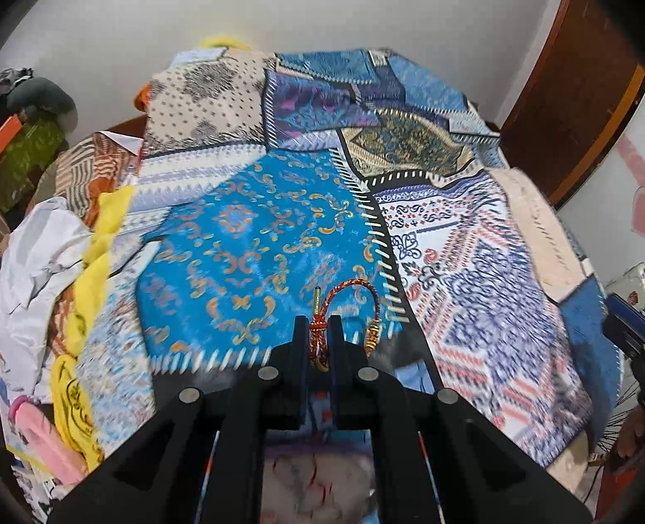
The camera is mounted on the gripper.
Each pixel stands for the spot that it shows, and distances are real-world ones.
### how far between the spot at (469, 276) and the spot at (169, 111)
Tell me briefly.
About 19.9 inches.

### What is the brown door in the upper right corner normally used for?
It is used to open or close off the way into a room.

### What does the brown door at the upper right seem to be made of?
Wood

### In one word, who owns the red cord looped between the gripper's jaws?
Unknown

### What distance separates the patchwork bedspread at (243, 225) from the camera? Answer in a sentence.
The depth is 8.6 inches.

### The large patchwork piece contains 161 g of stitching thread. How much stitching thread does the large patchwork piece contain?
The large patchwork piece contains 161 g of stitching thread.

